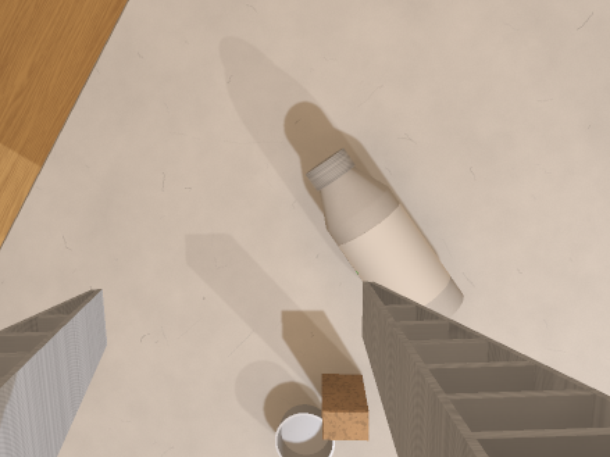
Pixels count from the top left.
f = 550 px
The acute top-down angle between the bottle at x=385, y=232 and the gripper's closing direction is 56°.
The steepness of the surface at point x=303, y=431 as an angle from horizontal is 0°.
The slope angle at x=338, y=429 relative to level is 0°.
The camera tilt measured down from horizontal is 80°.
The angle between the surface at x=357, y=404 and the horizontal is 88°.
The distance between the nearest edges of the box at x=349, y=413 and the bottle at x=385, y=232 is 4cm.
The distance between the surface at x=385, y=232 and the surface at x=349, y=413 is 11cm.
